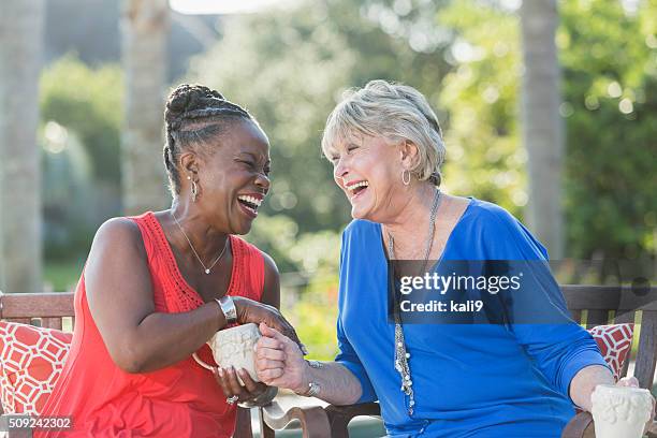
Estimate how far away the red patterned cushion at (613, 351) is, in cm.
327.1
